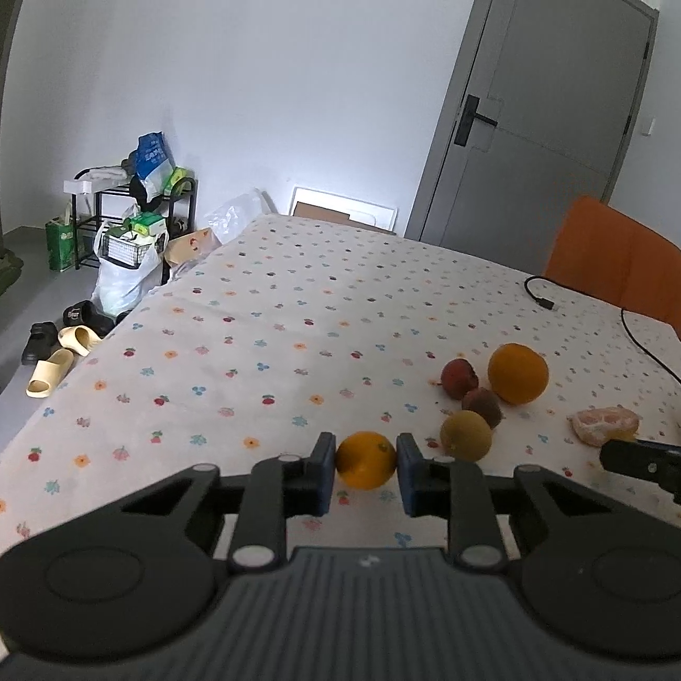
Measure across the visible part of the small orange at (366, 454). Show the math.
Real span ~ 2.2 cm
Endpoints: (366, 431), (366, 490)
Apparent span = 490 - 431 = 59 px
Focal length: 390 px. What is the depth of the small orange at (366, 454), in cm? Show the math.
Depth = focal length * real span / apparent span = 390 * 2.2 / 59 = 14.5 cm
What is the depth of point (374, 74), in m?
1.31
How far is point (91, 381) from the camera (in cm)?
16.8
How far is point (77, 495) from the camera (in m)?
0.12
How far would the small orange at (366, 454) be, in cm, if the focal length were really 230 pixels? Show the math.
Depth = focal length * real span / apparent span = 230 * 2.2 / 59 = 8.6 cm
